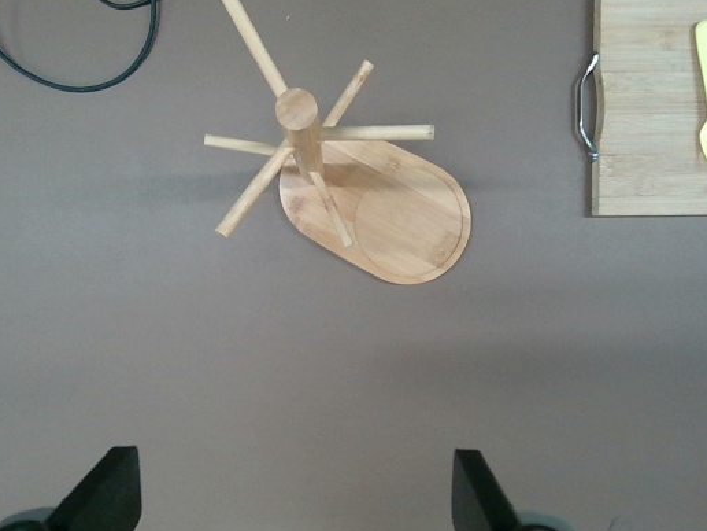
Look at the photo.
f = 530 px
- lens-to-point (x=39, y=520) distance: 4.3 in
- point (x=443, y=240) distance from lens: 23.3 in
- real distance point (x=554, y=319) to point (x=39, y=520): 22.9 in
